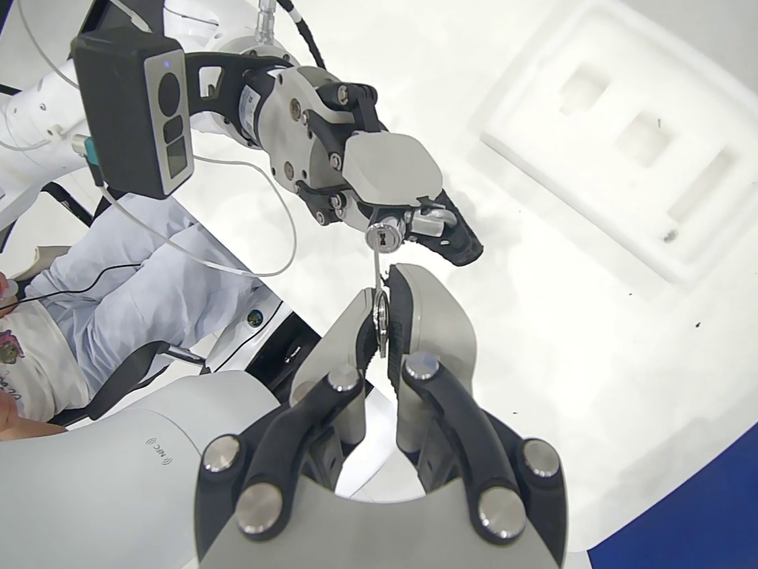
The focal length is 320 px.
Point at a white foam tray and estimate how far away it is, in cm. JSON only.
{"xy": [635, 129], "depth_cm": 35.4}
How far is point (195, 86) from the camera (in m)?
0.189
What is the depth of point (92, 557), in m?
0.251
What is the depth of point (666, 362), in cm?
40.0
